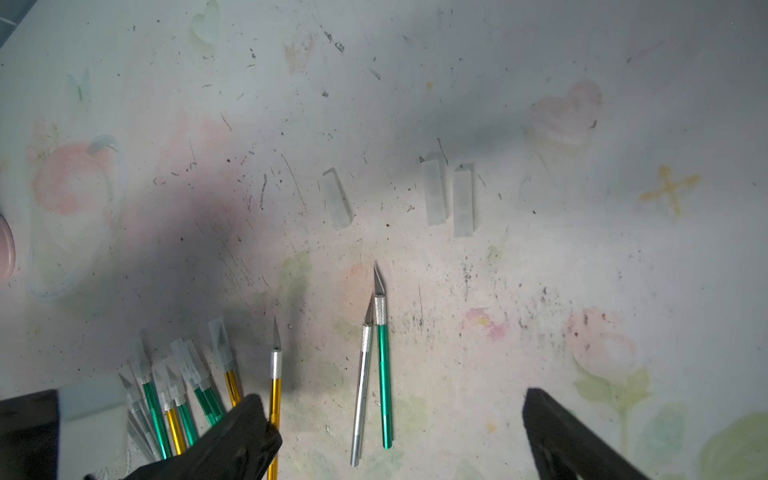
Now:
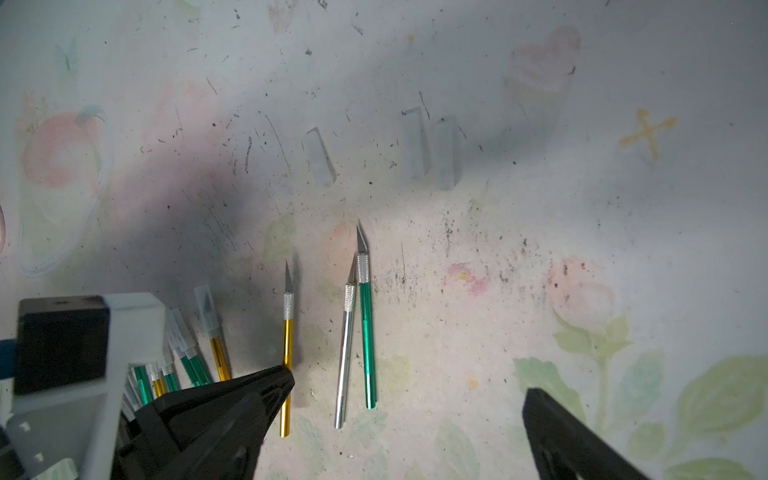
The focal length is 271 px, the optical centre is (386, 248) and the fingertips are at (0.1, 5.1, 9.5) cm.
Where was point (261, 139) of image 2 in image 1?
[277, 177]
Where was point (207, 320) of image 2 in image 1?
[221, 353]
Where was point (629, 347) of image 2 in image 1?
[650, 399]
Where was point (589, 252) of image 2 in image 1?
[609, 303]
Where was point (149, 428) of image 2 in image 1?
out of view
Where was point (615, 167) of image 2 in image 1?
[636, 221]
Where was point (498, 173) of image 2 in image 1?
[518, 222]
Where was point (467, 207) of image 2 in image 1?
[486, 254]
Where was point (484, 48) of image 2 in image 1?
[504, 98]
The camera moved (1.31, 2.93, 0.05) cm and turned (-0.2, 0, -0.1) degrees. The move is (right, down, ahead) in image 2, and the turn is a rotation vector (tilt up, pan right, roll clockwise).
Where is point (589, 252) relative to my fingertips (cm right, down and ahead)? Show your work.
Same point in image 1: (609, 303)
Lens distortion: small
With the camera's turn undone = (609, 303) rotated by (0.2, 0, 0.1) degrees = (609, 302)
Parallax in y = 302 - 252 = 50 px
Pixels from centre = 302 - 248 = 54 px
Depth = (focal length × move down - pixels from centre × move ahead) / parallax = (271 × 2.93 - 54 × 0.05) / 50 = (794.03 - 2.7) / 50 = 791.33 / 50 = 15.8 cm
Right of the camera = (x - centre x) × depth / focal length = (589 - 386) × 15.8 / 271 = 11.8 cm
Down from the camera = (y - centre y) × depth / focal length = (252 - 248) × 15.8 / 271 = 0.2 cm
From the fingertips = (right, down, depth) - fingertips = (11.8, 0.2, 15.8) - (0.1, 5.1, 9.5) = (11.7, -4.9, 6.3) cm
Would the fingertips close on that exact spot? no
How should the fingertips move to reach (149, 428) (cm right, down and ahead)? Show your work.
Same point in image 1: out of view, so can't triangulate
Estimated depth ≈ 14.4 cm
Right of the camera ≈ -12.7 cm
Down from the camera ≈ 8.9 cm
From the fingertips = (right, down, depth) - fingertips = (-12.7, 8.9, 14.4) - (0.1, 5.1, 9.5) = (-12.8, 3.8, 4.9) cm
Would the fingertips close on that exact spot? no
